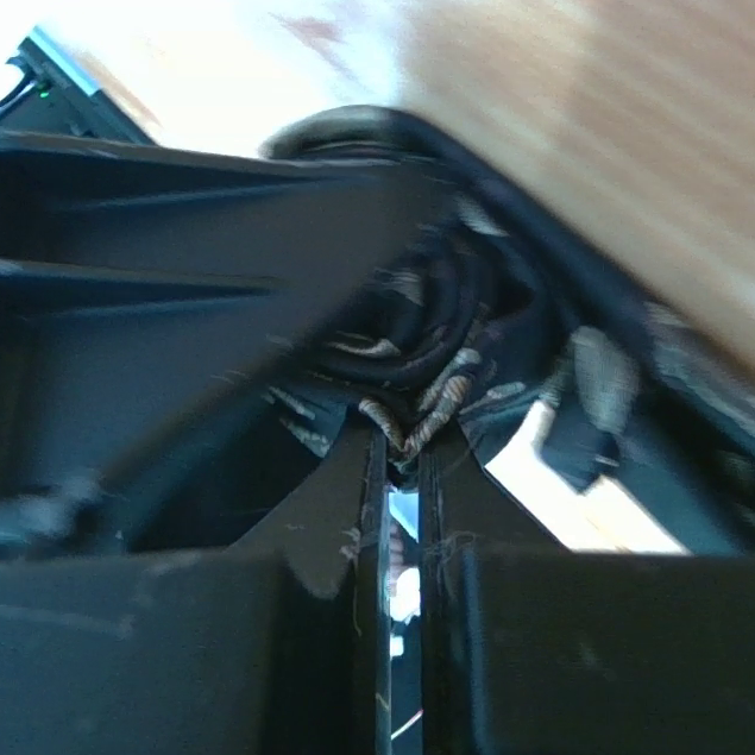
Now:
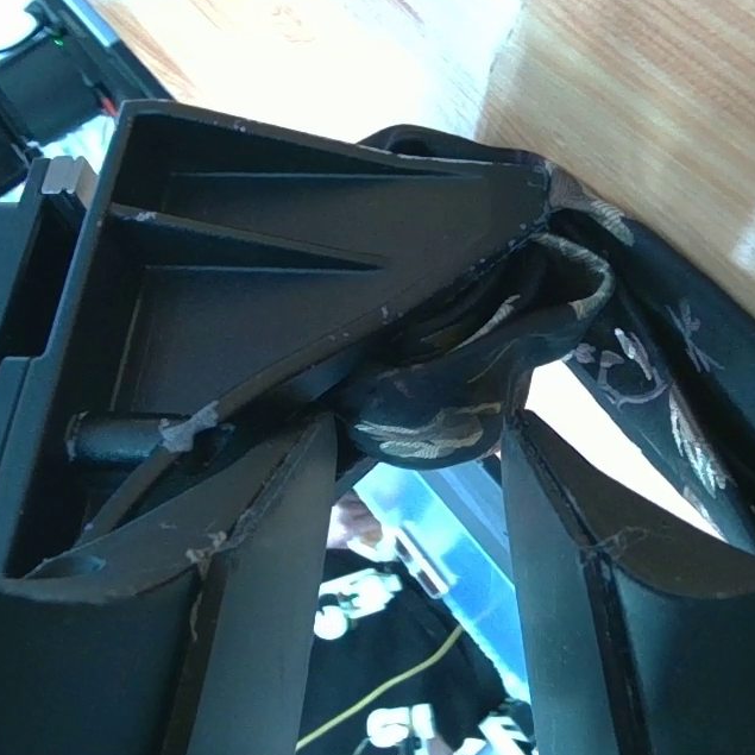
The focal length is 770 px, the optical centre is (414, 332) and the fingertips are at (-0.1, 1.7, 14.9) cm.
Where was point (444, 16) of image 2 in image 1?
[368, 70]
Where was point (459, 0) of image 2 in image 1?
[380, 56]
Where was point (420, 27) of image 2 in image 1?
[347, 81]
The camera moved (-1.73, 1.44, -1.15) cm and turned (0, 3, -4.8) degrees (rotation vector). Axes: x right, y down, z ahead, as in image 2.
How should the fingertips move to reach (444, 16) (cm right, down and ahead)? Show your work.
In image 1: (368, 70)
Lens distortion: small
Corrected for the turn = (368, 70) rotated by (0, -3, 4.8) degrees = (350, 64)
Shift in x = 350 - 444 = -94 px
Pixels from centre = 350 - 414 = -64 px
Depth = (focal length * move right - pixels from centre * move ahead) / shift = (770 * (-1.73) - (-64) * (-1.15)) / (-94) = (-1332.1 - 73.6) / (-94) = -1405.7 / (-94) = 15.0 cm
Right of the camera = (x - centre x) * depth / focal length = (444 - 414) * 15.0 / 770 = 0.6 cm
Down from the camera = (y - centre y) * depth / focal length = (16 - 332) * 15.0 / 770 = -6.2 cm
From the fingertips = (right, down, depth) - fingertips = (0.6, -6.2, 15.0) - (-0.1, 1.7, 14.9) = (0.7, -7.9, 0.1) cm
Between the fingers? no
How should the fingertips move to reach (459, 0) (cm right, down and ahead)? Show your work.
In image 1: (380, 56)
Lens distortion: small
Corrected for the turn = (380, 56) rotated by (0, -3, 4.8) degrees = (363, 52)
Shift in x = 363 - 459 = -96 px
Pixels from centre = 363 - 414 = -51 px
Depth = (focal length * move right - pixels from centre * move ahead) / shift = (770 * (-1.73) - (-51) * (-1.15)) / (-96) = (-1332.1 - 58.65) / (-96) = -1390.75 / (-96) = 14.5 cm
Right of the camera = (x - centre x) * depth / focal length = (459 - 414) * 14.5 / 770 = 0.8 cm
Down from the camera = (y - centre y) * depth / focal length = (0 - 332) * 14.5 / 770 = -6.3 cm
From the fingertips = (right, down, depth) - fingertips = (0.8, -6.3, 14.5) - (-0.1, 1.7, 14.9) = (0.9, -8.0, -0.4) cm
Between the fingers? no
